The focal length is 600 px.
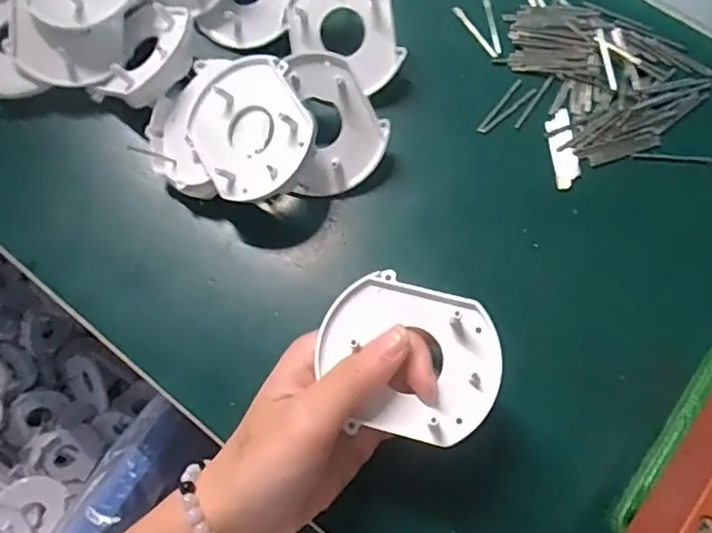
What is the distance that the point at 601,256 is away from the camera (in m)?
0.305

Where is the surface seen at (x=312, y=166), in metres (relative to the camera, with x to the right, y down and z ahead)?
(-0.023, -0.053, 0.314)

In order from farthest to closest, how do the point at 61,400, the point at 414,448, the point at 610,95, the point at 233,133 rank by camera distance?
1. the point at 61,400
2. the point at 610,95
3. the point at 233,133
4. the point at 414,448

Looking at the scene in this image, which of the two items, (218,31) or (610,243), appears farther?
(218,31)

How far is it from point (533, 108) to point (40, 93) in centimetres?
27.5

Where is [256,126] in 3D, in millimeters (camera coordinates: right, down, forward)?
(-49, -69, 293)

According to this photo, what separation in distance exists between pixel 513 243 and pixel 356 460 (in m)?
0.135

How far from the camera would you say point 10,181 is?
374 mm

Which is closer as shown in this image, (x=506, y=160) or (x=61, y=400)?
(x=506, y=160)

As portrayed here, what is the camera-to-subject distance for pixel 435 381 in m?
0.226

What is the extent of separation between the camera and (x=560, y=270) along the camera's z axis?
30.4 cm

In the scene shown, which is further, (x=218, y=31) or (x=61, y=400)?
(x=61, y=400)

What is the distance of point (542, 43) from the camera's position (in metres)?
0.345

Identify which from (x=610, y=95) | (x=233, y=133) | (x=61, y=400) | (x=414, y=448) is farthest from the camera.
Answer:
(x=61, y=400)

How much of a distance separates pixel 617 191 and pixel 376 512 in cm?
20.4

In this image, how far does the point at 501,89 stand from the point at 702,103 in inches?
4.44

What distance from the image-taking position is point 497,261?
0.305 meters

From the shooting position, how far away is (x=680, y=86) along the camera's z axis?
33.7 centimetres

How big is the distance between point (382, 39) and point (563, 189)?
0.416 ft

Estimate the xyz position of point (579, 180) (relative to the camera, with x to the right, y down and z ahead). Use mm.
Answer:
(119, -46, 317)

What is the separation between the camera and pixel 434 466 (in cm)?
26.8

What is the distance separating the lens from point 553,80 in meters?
0.338

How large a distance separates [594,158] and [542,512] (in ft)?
0.598
